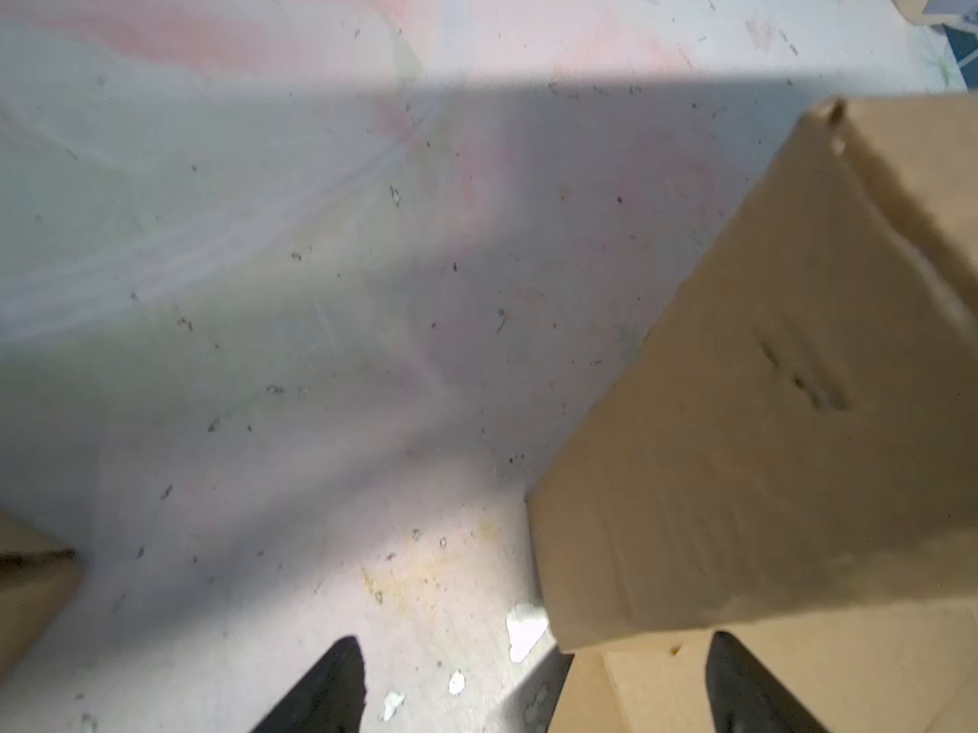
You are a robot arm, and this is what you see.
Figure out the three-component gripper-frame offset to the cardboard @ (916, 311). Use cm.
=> 4.8cm right; 7.1cm up; 0.8cm back
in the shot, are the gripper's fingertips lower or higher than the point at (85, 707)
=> higher
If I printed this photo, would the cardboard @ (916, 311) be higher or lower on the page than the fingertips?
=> higher
